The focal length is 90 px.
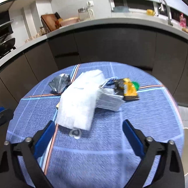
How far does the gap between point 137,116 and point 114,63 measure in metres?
0.262

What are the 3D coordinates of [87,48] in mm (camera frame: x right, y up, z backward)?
(-54, 401, -716)

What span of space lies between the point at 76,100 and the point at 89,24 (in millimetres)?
669

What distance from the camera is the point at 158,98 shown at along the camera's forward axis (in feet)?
0.646

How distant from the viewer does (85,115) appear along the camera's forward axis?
153 mm

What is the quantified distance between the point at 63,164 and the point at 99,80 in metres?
0.195

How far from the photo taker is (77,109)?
0.162 metres

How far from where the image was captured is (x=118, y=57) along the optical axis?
676mm

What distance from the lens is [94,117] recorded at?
19.7 cm

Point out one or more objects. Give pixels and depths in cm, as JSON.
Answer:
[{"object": "green cap", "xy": [135, 85], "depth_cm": 24.1}, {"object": "blue checked cloth", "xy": [139, 115], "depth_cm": 17.7}, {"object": "white crumpled paper", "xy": [80, 101], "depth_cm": 16.5}, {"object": "crumpled silver foil wrapper", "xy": [60, 83], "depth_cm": 25.8}, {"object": "yellow-black packet", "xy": [128, 89], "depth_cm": 21.0}, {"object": "white-grey pouch", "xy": [109, 99], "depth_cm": 17.0}]

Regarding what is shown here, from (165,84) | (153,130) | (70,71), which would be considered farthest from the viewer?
(165,84)

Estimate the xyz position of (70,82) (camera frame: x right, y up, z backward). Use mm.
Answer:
(-81, 39, -301)

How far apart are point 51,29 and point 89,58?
0.819m

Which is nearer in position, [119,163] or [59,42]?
[119,163]

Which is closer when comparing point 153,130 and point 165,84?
point 153,130

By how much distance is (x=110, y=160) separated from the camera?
12.3cm

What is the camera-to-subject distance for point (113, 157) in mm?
125

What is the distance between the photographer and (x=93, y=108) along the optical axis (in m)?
0.155
